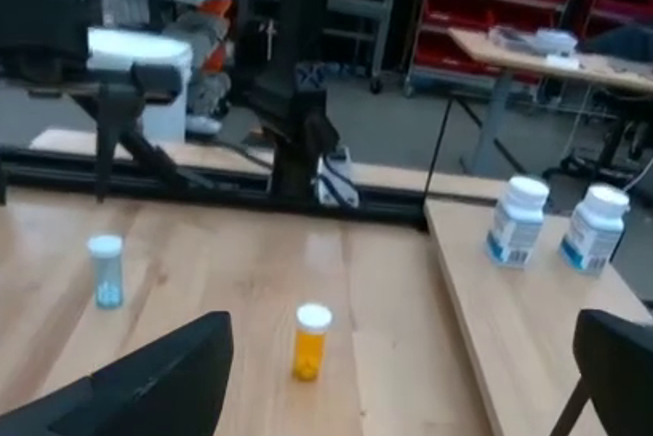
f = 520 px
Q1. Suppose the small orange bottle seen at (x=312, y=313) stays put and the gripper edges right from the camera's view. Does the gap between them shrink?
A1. No

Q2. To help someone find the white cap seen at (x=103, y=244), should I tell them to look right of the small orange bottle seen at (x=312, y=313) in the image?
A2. No

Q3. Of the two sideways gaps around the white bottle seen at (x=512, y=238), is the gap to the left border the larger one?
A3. Yes

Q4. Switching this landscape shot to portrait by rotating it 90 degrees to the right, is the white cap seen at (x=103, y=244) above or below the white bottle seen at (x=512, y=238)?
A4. Above

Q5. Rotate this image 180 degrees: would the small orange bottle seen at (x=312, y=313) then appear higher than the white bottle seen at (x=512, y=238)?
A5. Yes

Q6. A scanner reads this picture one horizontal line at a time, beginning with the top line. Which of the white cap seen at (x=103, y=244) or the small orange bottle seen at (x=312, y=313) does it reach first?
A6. The white cap

